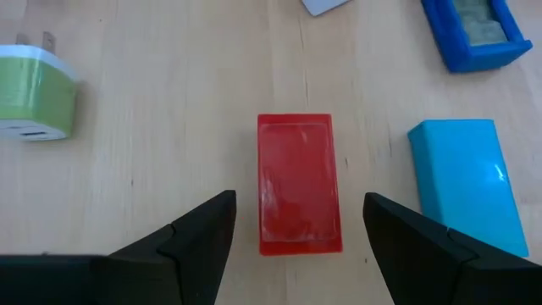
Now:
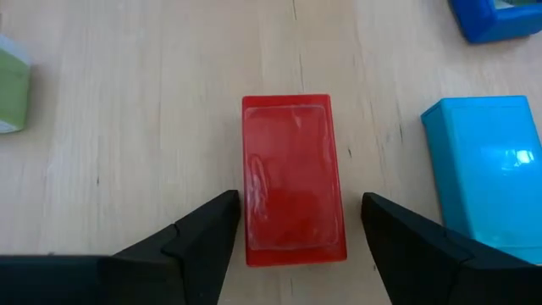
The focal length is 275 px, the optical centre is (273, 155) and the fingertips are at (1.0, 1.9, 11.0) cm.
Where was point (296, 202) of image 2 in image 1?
[302, 203]
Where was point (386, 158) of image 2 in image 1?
[377, 167]
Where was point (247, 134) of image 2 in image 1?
[262, 146]
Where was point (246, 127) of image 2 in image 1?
[260, 140]
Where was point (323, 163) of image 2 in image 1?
[325, 171]
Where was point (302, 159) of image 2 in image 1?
[307, 168]
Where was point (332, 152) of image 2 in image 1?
[332, 162]
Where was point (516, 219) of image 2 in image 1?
[483, 222]
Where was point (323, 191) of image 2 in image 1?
[324, 195]
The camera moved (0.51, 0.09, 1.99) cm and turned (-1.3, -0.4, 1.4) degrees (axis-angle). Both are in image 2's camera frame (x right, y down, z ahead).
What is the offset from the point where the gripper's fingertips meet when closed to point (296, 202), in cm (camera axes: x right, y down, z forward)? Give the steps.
Same point in image 1: (302, 203)
Lens distortion: small
With the camera's turn undone = (302, 203) rotated by (1.3, 0.4, -1.4) degrees = (305, 196)
Parallax in x = 305 − 296 = 9 px, too small to triangulate
Depth by eye ≈ 9.1 cm
Right of the camera = (x − centre x) × depth / focal length = (296 − 273) × 9.1 / 275 = 0.8 cm
Down from the camera = (y − centre y) × depth / focal length = (202 − 155) × 9.1 / 275 = 1.6 cm
From the fingertips = (right, down, depth) − fingertips = (0.8, 1.6, 9.1) − (1.0, 1.9, 11.0) = (-0.2, -0.3, -1.9) cm
Would the fingertips close on that exact spot? yes
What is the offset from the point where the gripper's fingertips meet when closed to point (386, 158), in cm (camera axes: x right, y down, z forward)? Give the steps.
Same point in image 1: (377, 167)
Lens distortion: small
With the camera's turn undone = (377, 167) rotated by (1.3, 0.4, -1.4) degrees = (379, 158)
Parallax in x = 379 − 386 = -7 px, too small to triangulate
Depth by eye ≈ 11.1 cm
Right of the camera = (x − centre x) × depth / focal length = (386 − 273) × 11.1 / 275 = 4.6 cm
Down from the camera = (y − centre y) × depth / focal length = (158 − 155) × 11.1 / 275 = 0.1 cm
From the fingertips = (right, down, depth) − fingertips = (4.6, 0.1, 11.1) − (1.0, 1.9, 11.0) = (3.6, -1.8, 0.1) cm
Would the fingertips close on that exact spot? maybe
